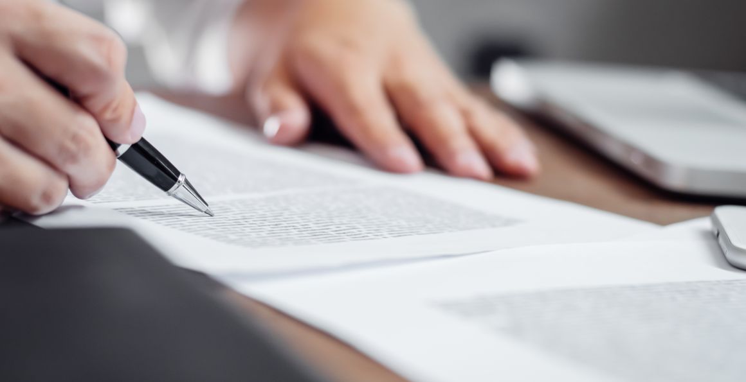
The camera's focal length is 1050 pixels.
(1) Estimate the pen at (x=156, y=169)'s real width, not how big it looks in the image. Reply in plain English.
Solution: Approximately 1.2 centimetres.
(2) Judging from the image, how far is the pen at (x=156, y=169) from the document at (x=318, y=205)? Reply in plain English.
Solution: It comes to 7.3 centimetres.
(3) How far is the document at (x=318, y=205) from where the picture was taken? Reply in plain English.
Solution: That's 45.7 centimetres.
